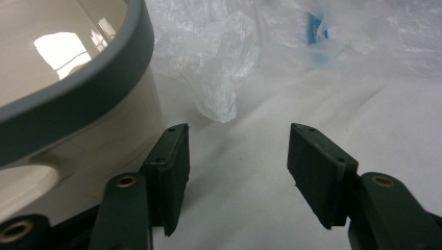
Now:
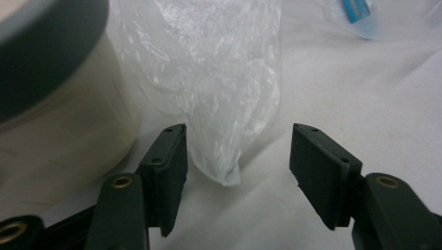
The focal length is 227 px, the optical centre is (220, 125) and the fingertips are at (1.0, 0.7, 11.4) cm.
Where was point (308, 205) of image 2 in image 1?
[305, 205]
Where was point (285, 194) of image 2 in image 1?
[282, 195]
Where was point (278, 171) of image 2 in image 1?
[276, 172]
